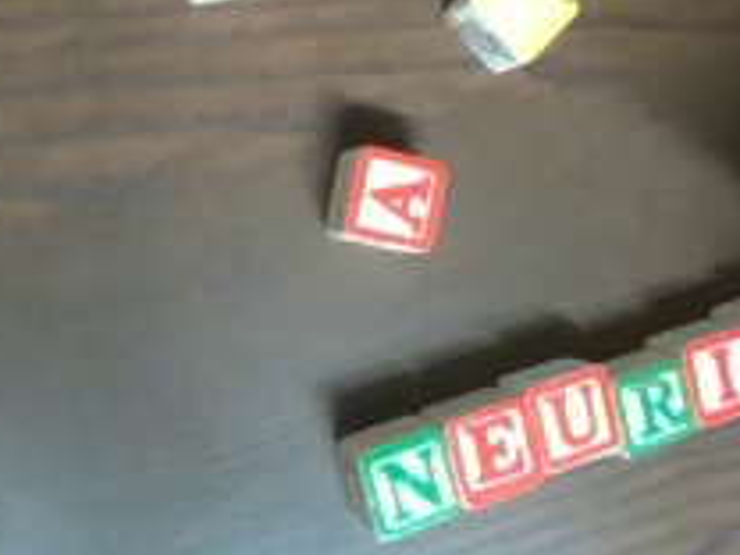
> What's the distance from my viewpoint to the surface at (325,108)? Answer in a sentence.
The surface at (325,108) sits 40.4 centimetres from the camera.
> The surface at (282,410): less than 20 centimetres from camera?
Nope
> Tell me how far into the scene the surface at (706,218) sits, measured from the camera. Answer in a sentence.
The camera is separated from the surface at (706,218) by 44.1 centimetres.
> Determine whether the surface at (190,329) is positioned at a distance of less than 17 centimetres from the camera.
Nope
